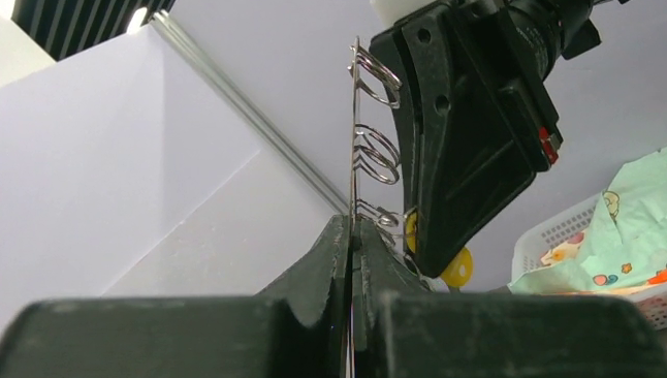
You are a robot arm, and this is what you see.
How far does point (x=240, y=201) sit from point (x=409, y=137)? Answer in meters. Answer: 0.734 m
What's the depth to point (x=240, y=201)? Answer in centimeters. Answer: 92.1 cm
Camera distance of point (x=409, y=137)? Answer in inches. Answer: 8.8 in
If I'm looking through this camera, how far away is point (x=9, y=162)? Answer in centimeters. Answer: 71.1 cm
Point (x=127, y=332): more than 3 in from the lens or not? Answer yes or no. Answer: No
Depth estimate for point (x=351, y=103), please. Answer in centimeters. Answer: 91.1 cm
